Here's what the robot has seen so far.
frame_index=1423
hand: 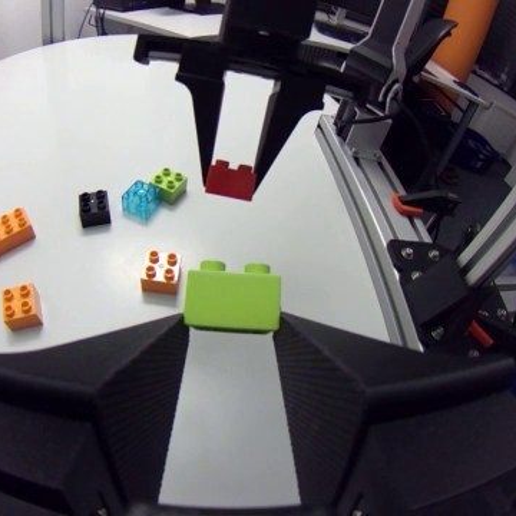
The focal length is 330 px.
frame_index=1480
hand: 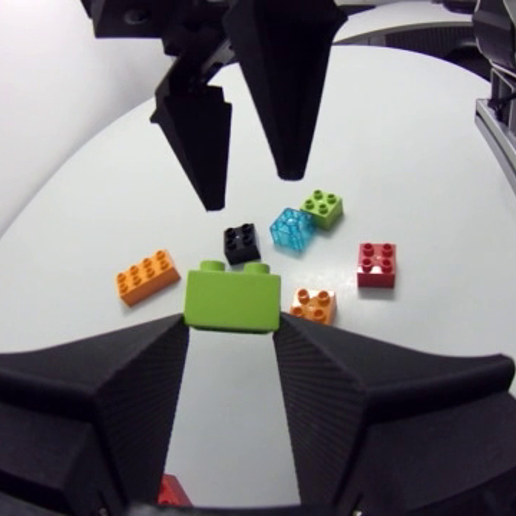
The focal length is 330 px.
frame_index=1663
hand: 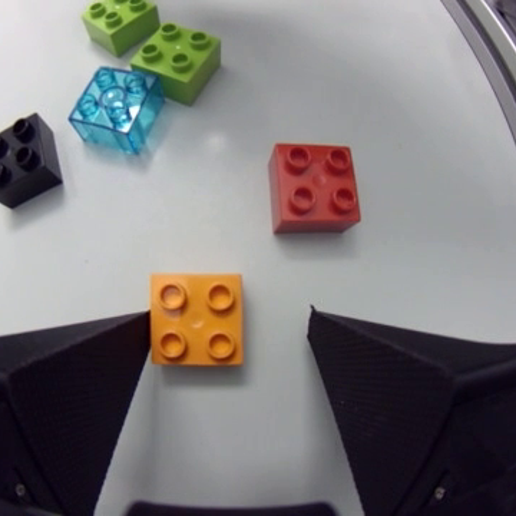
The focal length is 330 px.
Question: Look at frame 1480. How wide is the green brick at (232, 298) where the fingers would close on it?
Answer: about 0.8 in

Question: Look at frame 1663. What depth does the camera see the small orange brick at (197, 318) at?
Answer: about 4.1 in

